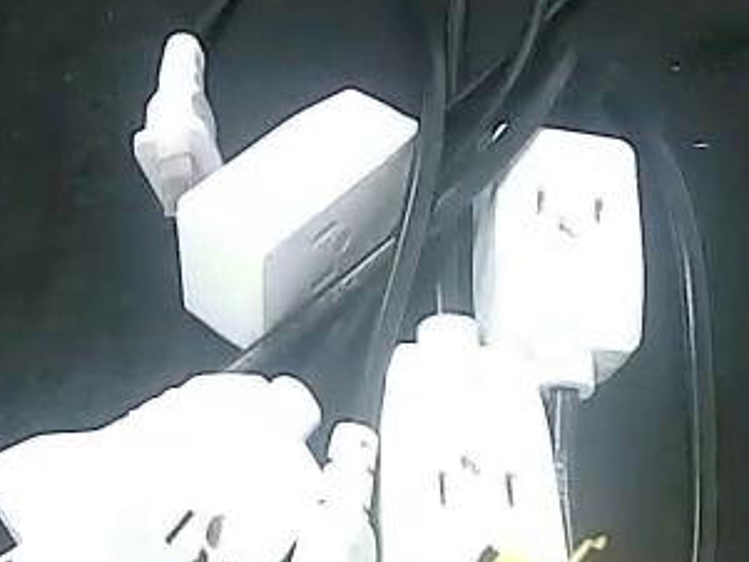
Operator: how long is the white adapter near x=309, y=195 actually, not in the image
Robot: It's 0.055 m long.
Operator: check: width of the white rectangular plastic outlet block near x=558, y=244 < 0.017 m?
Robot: No
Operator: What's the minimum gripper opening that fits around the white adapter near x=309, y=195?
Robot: I'd put it at 0.028 m.
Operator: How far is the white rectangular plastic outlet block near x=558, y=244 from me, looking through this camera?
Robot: Looks like 0.223 m.
